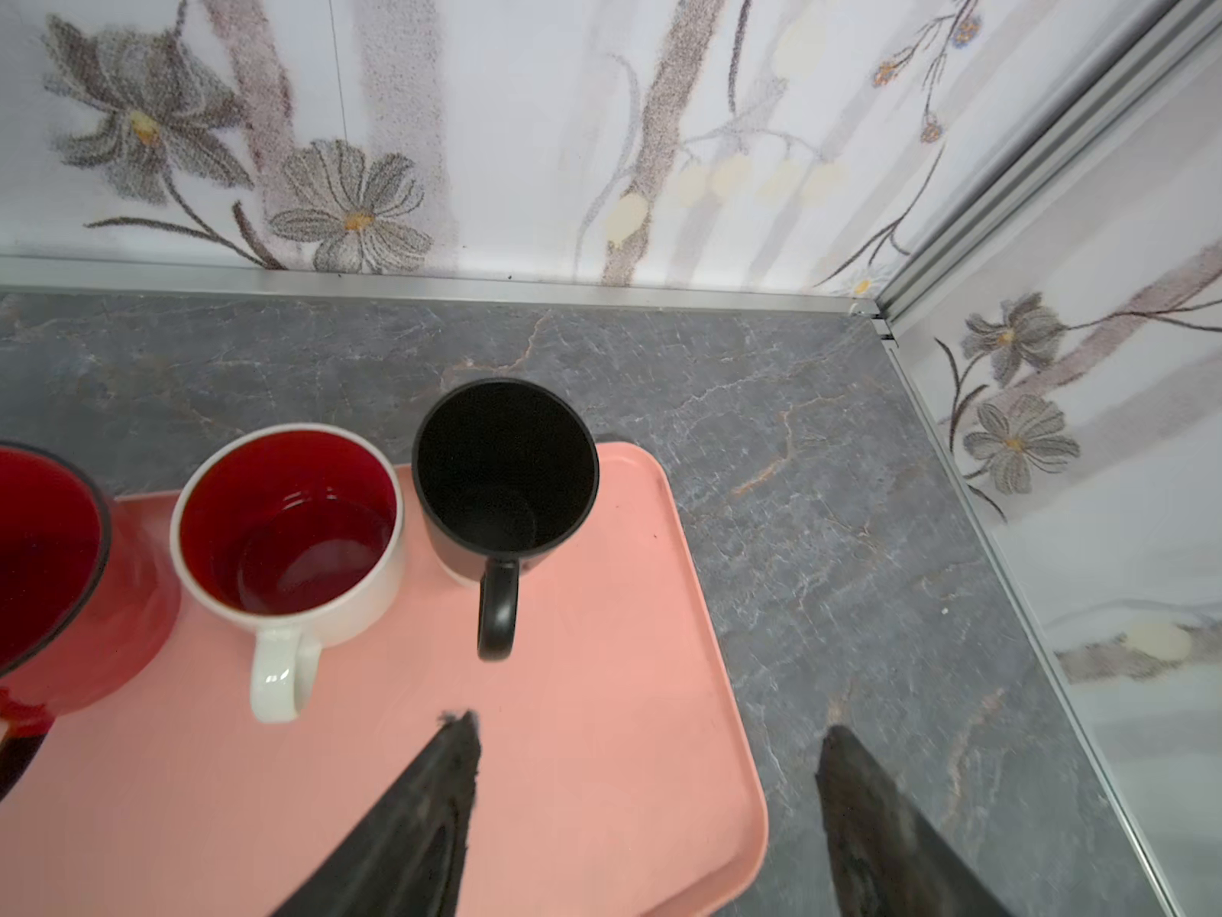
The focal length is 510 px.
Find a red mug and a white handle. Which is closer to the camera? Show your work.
Red mug: at (68, 641), depth: about 17.9 cm
White handle: at (287, 651), depth: about 20.9 cm
Comparison: 17.9 < 20.9
Answer: red mug
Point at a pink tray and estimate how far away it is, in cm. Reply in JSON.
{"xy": [175, 807], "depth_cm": 22.6}
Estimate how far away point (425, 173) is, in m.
0.356
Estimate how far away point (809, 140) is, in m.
0.434
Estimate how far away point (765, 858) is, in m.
0.313
